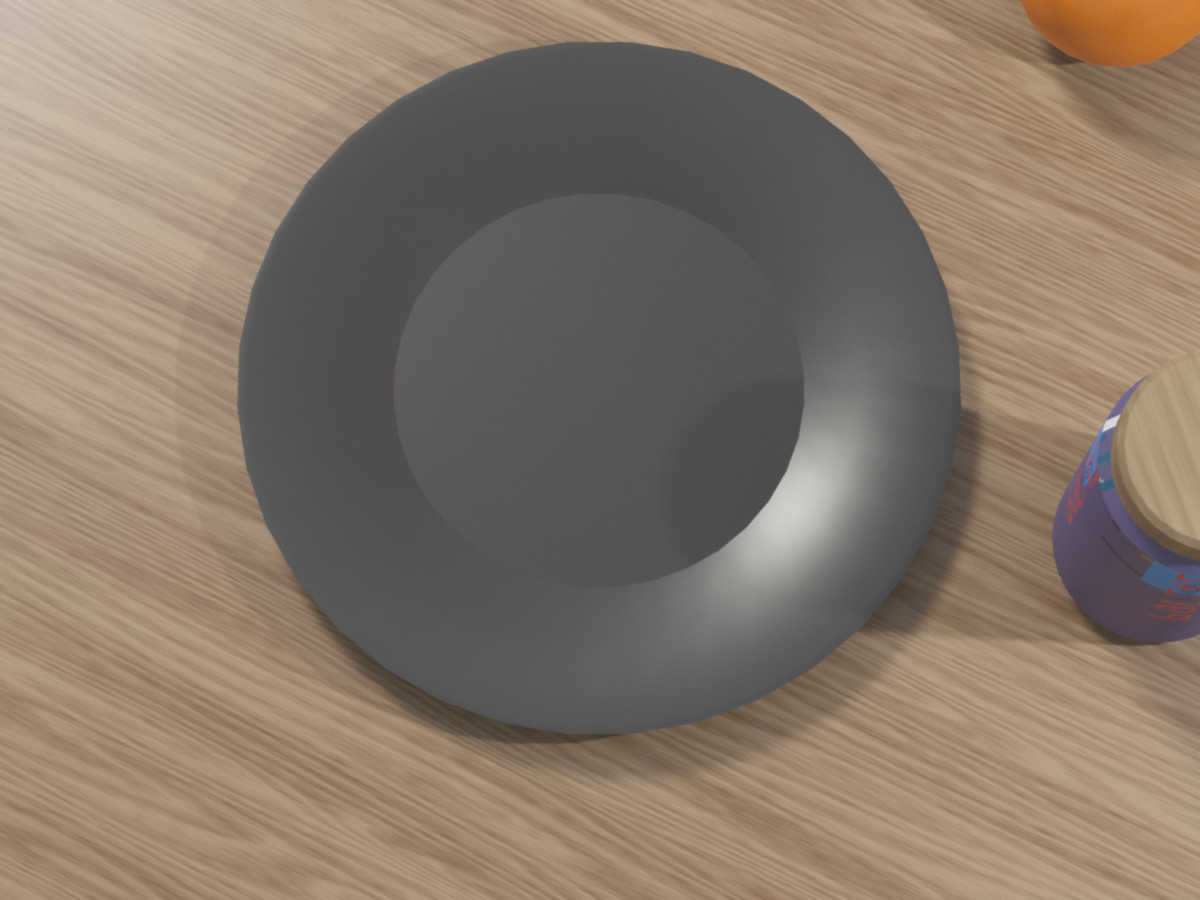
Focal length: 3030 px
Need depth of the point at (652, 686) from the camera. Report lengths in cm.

93.9 cm

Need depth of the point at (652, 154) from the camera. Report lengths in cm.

99.1 cm

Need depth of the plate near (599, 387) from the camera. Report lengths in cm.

97.5 cm

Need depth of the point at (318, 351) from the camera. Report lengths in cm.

97.0 cm

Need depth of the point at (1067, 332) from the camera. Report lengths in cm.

98.4 cm

